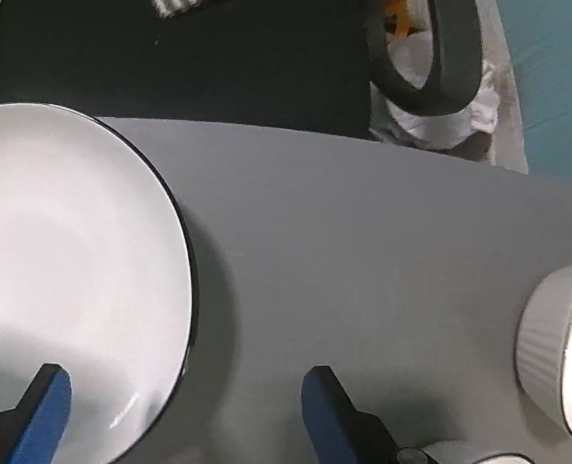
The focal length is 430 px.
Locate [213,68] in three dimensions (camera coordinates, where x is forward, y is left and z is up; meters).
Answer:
(0.437, 0.072, 0.180)

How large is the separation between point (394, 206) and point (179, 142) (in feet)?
0.381

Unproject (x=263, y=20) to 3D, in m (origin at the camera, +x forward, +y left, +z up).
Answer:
(0.449, 0.015, 0.243)

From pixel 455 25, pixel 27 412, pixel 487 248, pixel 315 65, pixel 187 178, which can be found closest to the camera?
pixel 27 412

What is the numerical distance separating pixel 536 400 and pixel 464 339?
0.221 feet

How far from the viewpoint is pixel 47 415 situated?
0.272ft

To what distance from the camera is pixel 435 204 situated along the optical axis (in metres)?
0.229

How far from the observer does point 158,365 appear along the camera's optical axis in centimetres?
15.6

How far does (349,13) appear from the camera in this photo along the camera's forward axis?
0.467 meters

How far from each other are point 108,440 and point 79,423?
0.060 ft

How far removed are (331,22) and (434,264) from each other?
354mm

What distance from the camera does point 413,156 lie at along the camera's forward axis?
22.8 cm

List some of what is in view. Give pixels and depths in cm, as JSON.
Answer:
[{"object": "plate", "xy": [26, 290], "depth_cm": 16.7}]

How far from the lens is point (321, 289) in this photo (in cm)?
21.2

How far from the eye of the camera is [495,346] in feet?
0.762

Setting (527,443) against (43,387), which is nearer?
(43,387)

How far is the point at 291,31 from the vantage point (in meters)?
0.454

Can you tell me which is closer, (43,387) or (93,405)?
(43,387)
